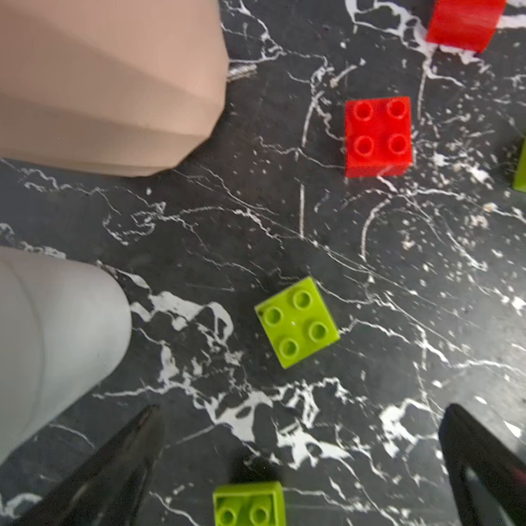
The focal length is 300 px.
**Question:** to point at the white pot seen at x=2, y=343 how must the gripper move in left right and up down
Give it in cm. Return JSON. Use signs: + is right and up.
**Answer:** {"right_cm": -9.5, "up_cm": 2.2}

**Question:** The lime brick seen at x=250, y=503 - right of the hand or not? Return JSON.
**Answer:** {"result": false}

